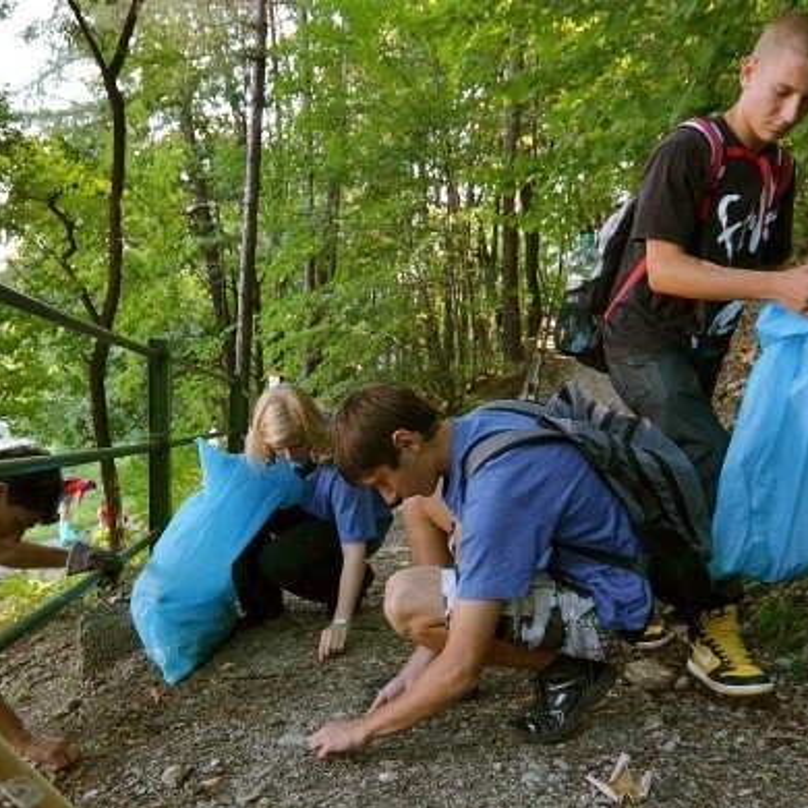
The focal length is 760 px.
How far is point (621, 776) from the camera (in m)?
1.677
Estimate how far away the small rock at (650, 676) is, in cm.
212.7
